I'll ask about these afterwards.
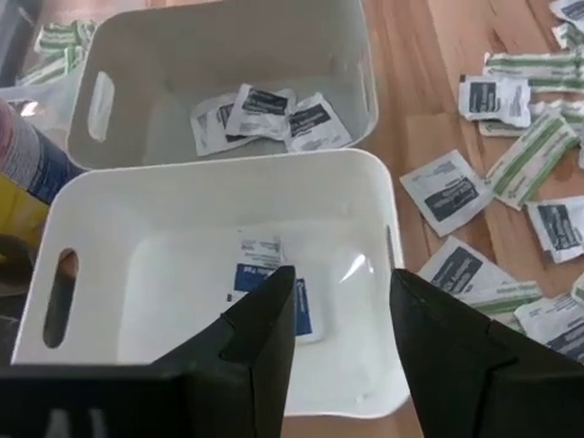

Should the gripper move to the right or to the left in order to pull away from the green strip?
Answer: left
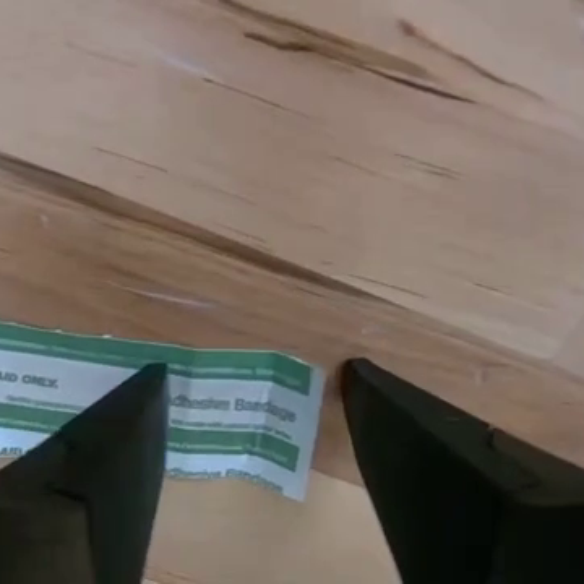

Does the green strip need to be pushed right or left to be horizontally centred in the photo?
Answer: right
